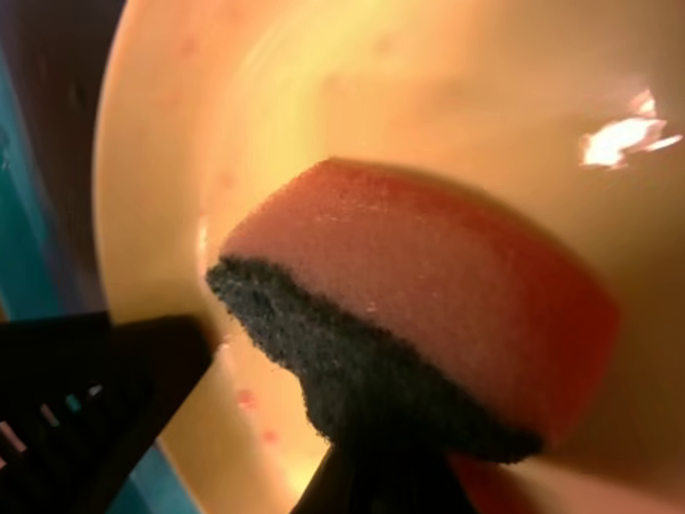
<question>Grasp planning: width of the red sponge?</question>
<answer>26 mm.</answer>
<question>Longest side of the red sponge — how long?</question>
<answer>65 mm.</answer>
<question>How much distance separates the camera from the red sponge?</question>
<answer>78 mm.</answer>
